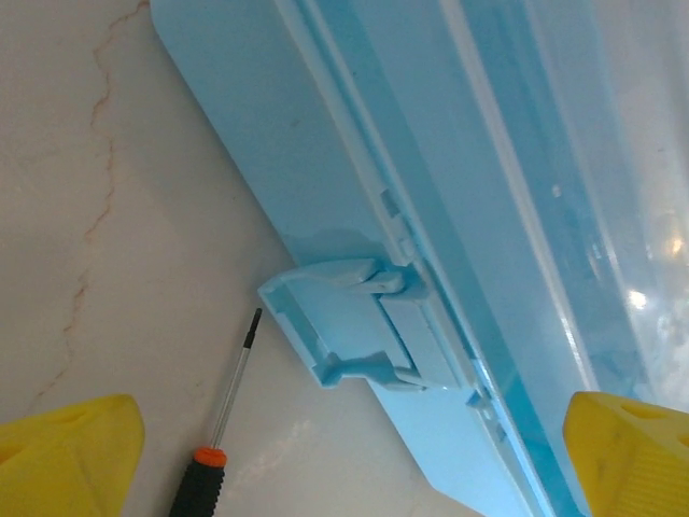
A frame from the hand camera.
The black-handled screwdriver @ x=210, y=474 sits 13.8 cm from the camera.
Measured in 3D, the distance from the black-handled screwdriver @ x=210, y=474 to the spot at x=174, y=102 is 12.5 cm.
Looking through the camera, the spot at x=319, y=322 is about 15.4 cm away.
